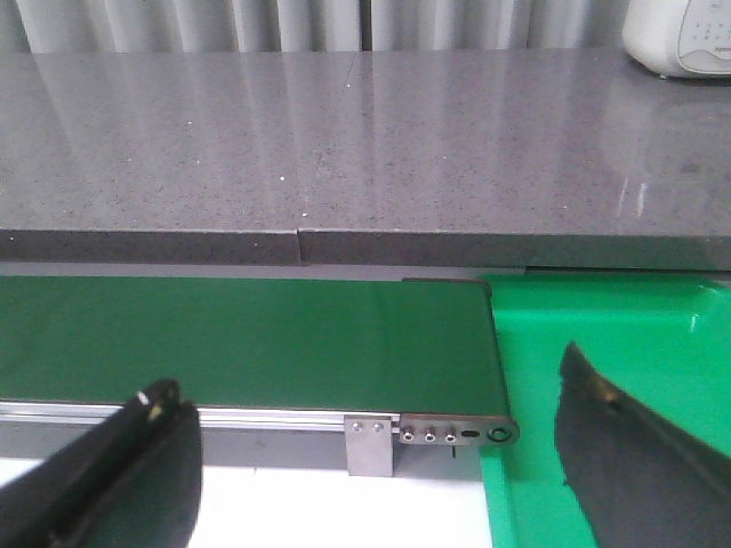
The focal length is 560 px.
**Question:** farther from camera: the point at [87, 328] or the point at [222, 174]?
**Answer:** point at [222, 174]

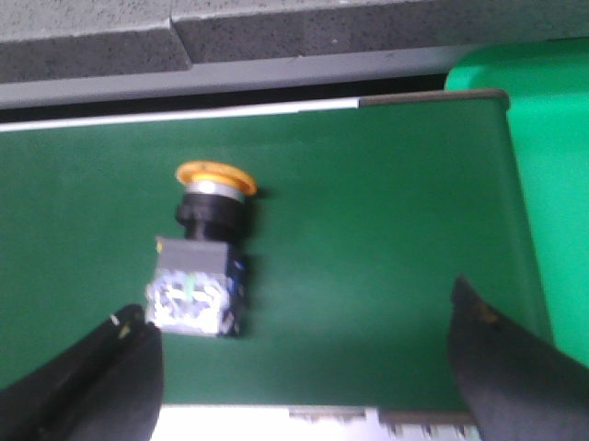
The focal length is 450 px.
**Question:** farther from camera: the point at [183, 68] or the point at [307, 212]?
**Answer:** point at [183, 68]

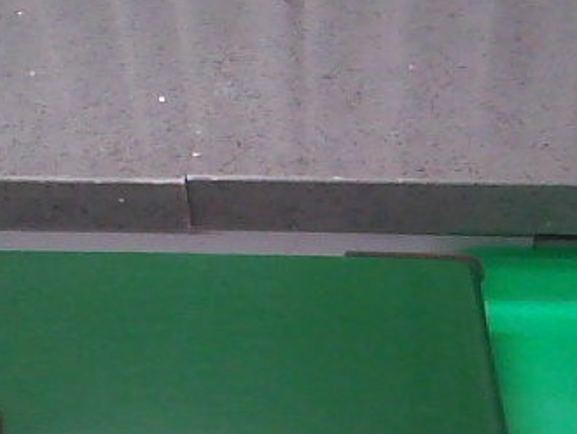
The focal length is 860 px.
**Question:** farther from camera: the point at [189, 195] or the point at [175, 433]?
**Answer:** point at [189, 195]

